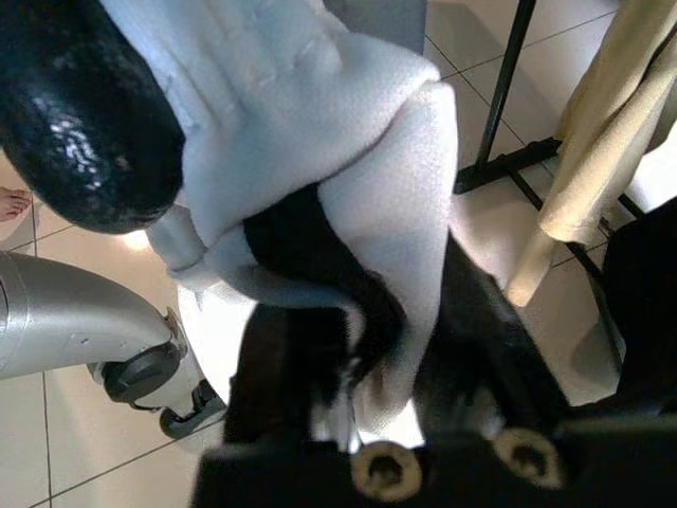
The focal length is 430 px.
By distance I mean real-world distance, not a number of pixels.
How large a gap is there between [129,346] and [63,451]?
54.3 centimetres

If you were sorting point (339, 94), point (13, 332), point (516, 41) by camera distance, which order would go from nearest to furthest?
point (339, 94) < point (13, 332) < point (516, 41)

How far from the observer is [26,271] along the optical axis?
312 millimetres

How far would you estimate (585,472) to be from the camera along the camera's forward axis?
0.055 metres

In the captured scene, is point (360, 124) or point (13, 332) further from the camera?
point (13, 332)

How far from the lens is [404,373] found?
68 mm

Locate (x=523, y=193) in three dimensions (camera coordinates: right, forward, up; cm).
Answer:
(38.5, 89.3, 12.1)

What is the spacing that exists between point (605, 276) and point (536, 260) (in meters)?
0.149

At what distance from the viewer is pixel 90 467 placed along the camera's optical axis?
0.758m

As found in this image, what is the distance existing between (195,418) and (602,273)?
79.3cm

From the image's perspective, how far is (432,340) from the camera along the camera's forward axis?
0.203 ft

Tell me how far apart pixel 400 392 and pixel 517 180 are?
0.931 metres

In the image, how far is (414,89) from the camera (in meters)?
0.057

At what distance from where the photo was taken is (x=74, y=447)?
77.7 cm

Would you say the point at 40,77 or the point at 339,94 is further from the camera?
the point at 40,77

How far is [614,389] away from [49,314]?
2.690 feet

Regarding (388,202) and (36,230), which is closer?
(388,202)

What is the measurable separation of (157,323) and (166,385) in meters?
0.096

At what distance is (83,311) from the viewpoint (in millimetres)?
344

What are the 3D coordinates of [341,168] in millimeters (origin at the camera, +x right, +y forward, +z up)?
(0, 57, 11)

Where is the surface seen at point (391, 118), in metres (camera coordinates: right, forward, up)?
(0.007, 0.057, 0.018)

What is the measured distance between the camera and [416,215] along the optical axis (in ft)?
0.188

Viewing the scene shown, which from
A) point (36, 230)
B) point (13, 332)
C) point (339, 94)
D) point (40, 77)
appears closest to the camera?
point (339, 94)
